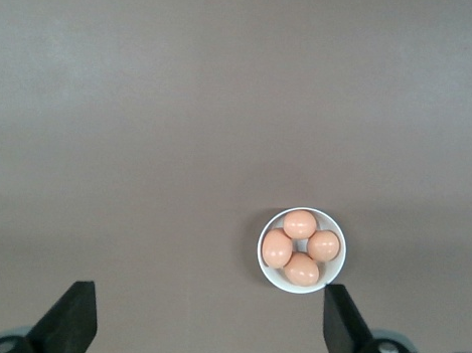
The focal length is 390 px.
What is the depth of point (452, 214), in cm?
56.7
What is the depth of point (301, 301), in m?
0.58
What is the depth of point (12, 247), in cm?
56.9
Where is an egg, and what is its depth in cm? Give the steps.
Pixel: (302, 272)
Edge pixels: (289, 261), (316, 280)
Size in pixels = √((316 − 289)² + (280 − 261)²) = 33 px
Real size ≈ 4.4 cm
Distance = focal length × real size / size in pixels = 390 × 4.4 / 33 = 52.0 cm
